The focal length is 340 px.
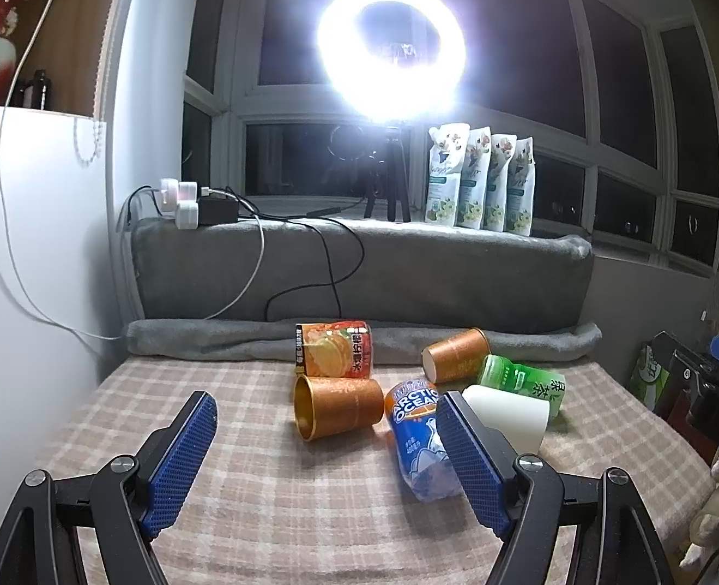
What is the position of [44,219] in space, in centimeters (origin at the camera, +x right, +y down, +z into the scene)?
(-39.5, -10.1, 28.0)

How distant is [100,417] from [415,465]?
0.357m

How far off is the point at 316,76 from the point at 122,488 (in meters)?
1.306

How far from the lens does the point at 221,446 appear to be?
0.296 m

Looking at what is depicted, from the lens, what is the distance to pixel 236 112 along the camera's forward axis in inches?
40.61

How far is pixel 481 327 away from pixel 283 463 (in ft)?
1.274

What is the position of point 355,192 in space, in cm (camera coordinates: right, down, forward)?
(-1.0, -37.8, 124.4)

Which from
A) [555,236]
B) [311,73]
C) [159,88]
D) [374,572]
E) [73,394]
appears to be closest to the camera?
[374,572]

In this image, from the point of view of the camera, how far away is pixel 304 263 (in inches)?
19.08

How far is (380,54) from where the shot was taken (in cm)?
50.1

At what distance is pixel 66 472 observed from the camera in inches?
7.86

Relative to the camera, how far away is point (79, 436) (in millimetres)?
251

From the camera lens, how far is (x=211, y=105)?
88.6cm

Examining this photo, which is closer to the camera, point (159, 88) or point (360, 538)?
point (360, 538)

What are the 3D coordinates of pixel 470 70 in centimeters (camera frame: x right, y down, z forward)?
(46.5, -88.8, 108.8)

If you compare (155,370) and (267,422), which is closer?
(267,422)

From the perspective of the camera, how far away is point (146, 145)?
1.698 feet

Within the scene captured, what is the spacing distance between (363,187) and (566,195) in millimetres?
931

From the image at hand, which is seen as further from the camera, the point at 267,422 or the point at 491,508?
the point at 267,422

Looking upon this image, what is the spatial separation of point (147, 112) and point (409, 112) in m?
0.497

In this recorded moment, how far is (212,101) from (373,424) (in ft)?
3.436

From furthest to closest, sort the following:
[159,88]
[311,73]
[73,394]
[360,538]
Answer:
[311,73] → [159,88] → [73,394] → [360,538]

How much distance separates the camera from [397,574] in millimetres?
181
